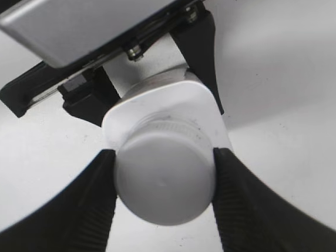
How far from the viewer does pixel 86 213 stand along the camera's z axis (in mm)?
80

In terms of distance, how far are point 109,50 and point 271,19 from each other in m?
0.13

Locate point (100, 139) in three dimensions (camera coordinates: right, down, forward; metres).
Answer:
(-0.057, 0.012, 0.247)

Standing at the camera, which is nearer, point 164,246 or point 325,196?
point 325,196

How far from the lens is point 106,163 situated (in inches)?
4.10

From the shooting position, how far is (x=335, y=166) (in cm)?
23.6

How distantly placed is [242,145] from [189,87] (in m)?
0.12

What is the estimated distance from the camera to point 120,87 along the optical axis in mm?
233

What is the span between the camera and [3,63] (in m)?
0.24

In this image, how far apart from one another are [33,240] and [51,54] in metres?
0.05

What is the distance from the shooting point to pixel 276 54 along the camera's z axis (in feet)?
0.71

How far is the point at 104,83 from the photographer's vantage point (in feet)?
0.62

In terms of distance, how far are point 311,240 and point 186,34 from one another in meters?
0.12

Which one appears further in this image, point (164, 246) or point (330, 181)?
point (164, 246)

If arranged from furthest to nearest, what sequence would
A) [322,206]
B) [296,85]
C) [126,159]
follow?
[322,206]
[296,85]
[126,159]

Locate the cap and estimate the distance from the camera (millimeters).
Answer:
(164,178), 103 millimeters

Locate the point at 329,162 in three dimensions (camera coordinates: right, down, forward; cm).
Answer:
(13.0, 2.9, 23.6)

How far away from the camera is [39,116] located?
24.6cm
